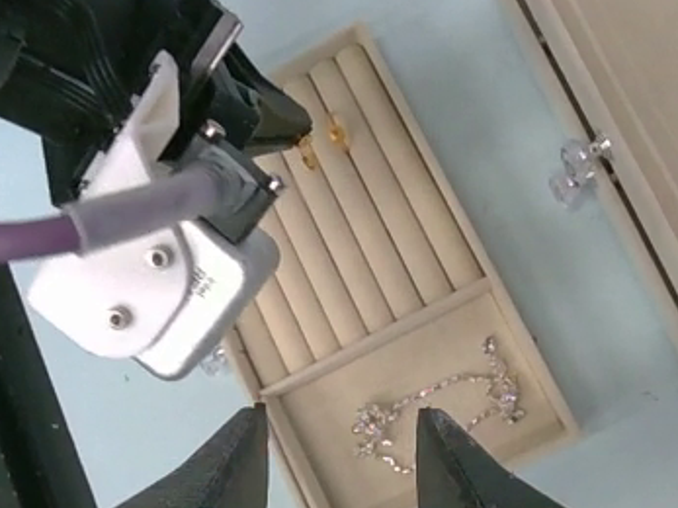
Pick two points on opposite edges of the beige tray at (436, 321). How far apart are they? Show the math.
Real size: about 13.3 cm
Edges: (228, 351), (471, 229)
Size in pixels = sqrt((471 - 228)^2 + (351 - 229)^2) = 272 px
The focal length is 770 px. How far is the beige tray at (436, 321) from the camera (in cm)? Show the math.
Depth = focal length * real size / size in pixels = 770 * 13.3 / 272 = 37.7 cm
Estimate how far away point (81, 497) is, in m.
0.419
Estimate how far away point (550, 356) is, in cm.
36.7
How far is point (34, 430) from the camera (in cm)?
43.1
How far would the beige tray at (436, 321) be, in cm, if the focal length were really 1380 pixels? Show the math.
Depth = focal length * real size / size in pixels = 1380 * 13.3 / 272 = 67.5 cm
